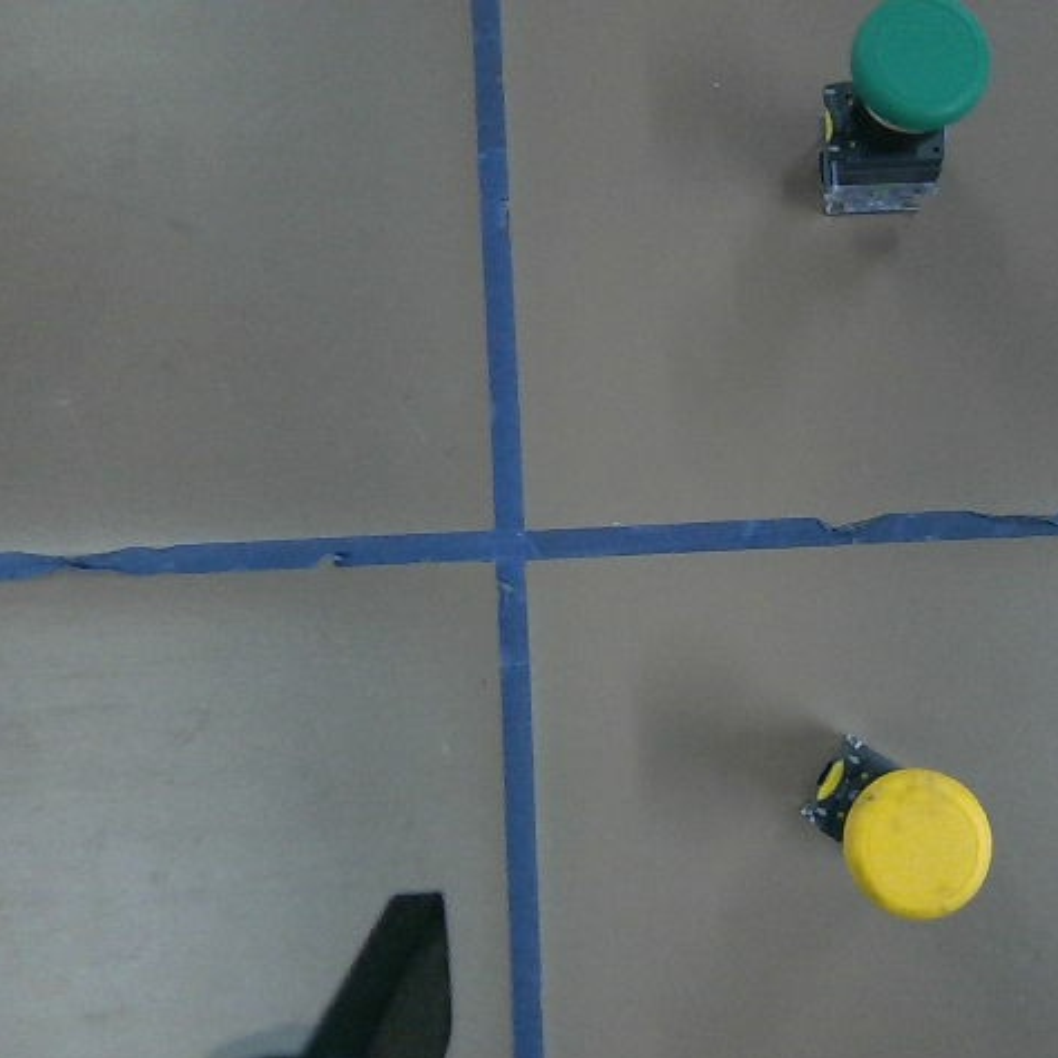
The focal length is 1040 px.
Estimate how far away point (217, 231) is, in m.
0.355
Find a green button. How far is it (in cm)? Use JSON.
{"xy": [920, 50], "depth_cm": 28.2}
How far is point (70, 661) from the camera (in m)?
0.344
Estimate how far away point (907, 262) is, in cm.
35.5
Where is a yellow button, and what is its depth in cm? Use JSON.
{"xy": [920, 831], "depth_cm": 25.4}
